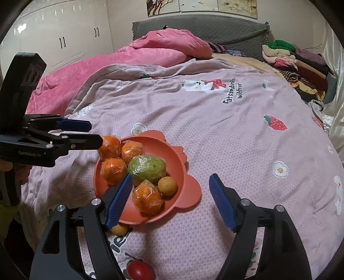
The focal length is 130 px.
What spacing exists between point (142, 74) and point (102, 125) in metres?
0.272

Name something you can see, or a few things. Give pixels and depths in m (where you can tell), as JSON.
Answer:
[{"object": "silicone plate", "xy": [189, 191], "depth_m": 0.149}, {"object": "red tomato", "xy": [140, 270]}, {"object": "pink quilt", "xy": [236, 140], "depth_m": 0.212}]

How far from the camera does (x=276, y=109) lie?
0.925 ft

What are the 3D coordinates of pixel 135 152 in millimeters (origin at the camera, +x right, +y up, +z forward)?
(-53, -17, 196)

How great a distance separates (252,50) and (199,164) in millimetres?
1910

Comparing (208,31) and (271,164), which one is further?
(208,31)

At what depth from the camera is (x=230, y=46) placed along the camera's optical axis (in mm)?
1280

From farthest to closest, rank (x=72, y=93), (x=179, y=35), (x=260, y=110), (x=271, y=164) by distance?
(x=179, y=35)
(x=72, y=93)
(x=260, y=110)
(x=271, y=164)

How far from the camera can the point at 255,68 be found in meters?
0.592

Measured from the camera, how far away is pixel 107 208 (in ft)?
0.217

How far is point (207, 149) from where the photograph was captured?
20.8cm

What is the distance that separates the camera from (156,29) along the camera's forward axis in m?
1.413

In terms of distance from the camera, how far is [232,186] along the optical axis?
154 mm

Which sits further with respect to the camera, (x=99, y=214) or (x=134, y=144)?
(x=134, y=144)

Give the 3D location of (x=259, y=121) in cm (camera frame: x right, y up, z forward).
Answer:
(19.8, 4.6, 24.5)

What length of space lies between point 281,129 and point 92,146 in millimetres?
355

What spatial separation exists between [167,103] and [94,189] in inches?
9.48

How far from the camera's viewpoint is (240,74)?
19.96 inches
